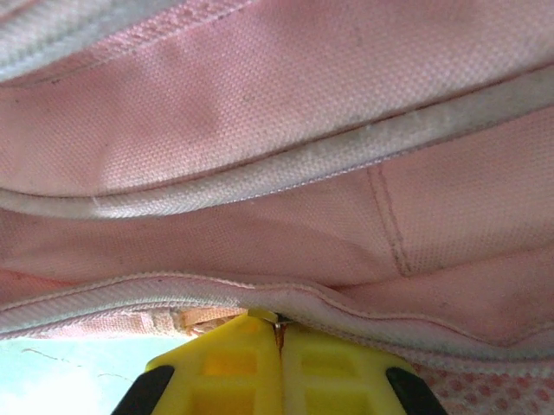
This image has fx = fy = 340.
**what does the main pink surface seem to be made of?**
woven fabric, maybe canvas or nylon

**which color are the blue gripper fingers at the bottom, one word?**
Yellow

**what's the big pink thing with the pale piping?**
looks like a bag or backpack

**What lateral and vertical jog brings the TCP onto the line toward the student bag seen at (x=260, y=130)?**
left 0 centimeters, up 6 centimeters

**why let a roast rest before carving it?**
Resting lets the juices settle back into the meat so less runs out when you cut it.

